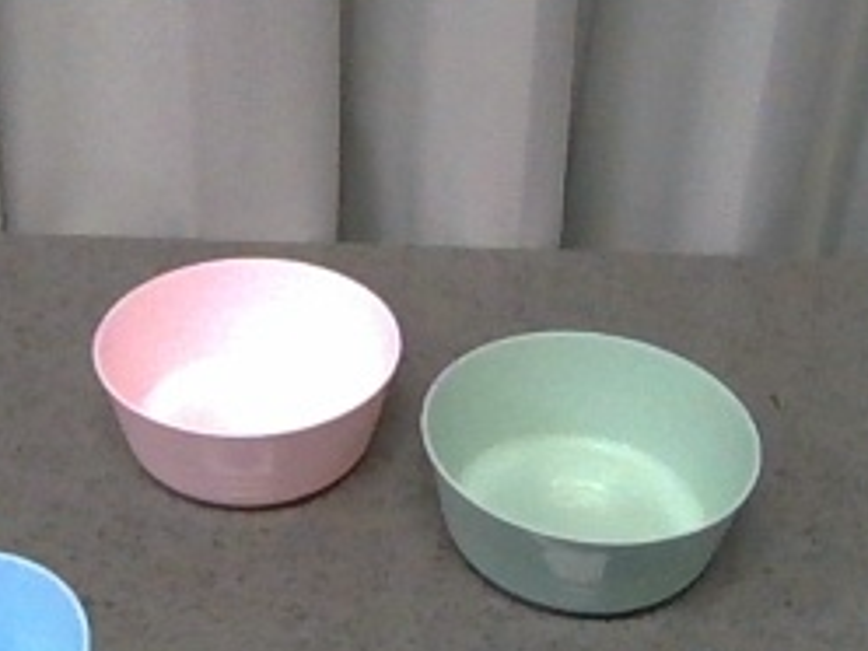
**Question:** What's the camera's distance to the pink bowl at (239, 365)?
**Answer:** 60.1 centimetres

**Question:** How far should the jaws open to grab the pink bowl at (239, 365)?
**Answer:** 11.2 centimetres

